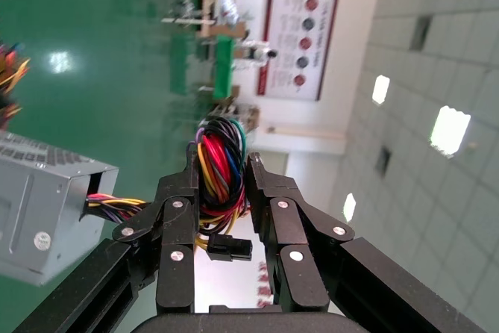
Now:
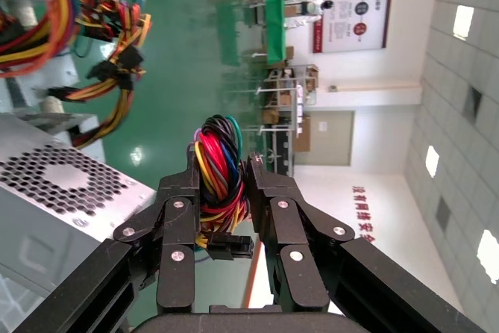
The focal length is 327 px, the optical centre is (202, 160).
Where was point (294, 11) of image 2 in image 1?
[243, 55]
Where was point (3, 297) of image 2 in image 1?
out of view
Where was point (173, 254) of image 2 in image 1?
on the gripper
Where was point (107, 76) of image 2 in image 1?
out of view
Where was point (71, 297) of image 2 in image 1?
on the gripper
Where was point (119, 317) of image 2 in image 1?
on the gripper
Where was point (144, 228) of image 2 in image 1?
on the gripper
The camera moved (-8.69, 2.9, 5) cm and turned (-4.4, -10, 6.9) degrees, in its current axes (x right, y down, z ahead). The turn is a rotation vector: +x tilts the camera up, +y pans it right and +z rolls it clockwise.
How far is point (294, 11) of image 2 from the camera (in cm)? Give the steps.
In image 1: (243, 55)
Lens distortion: small
Corrected for the turn = (243, 55) rotated by (4.4, 10, -6.9) degrees = (289, 14)
Disparity in x = 289 − 294 = -5 px, too small to triangulate
Depth ≈ 610.9 cm
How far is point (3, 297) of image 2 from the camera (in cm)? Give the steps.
In image 1: out of view, so can't triangulate
Depth ≈ 43.4 cm
